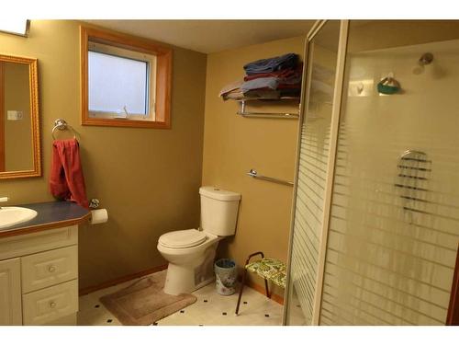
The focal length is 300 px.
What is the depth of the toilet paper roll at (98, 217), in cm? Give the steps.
Opposite edges: (90, 216), (108, 216)
Actual size ≈ 12.3 cm
Size in pixels = 108 − 90 = 18 px
Distance = focal length × actual size / size in pixels = 300 × 12.3 / 18 = 205.0 cm
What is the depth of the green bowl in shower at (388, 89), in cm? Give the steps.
Opposite edges: (377, 87), (400, 90)
Actual size ≈ 10.5 cm
Size in pixels = √((400 − 377)² + (90 − 87)²) = 23 px
Distance = focal length × actual size / size in pixels = 300 × 10.5 / 23 = 137.0 cm
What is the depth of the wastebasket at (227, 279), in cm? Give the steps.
Opposite edges: (225, 258), (228, 295)
Actual size ≈ 30.3 cm
Size in pixels = √((228 − 225)² + (295 − 258)²) = 37 px
Distance = focal length × actual size / size in pixels = 300 × 30.3 / 37 = 245.7 cm
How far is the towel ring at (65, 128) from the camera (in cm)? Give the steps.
Opposite edges: (51, 133), (78, 134)
Actual size ≈ 18.0 cm
Size in pixels = √((78 − 51)² + (134 − 133)²) = 27 px
Distance = focal length × actual size / size in pixels = 300 × 18.0 / 27 = 200.0 cm
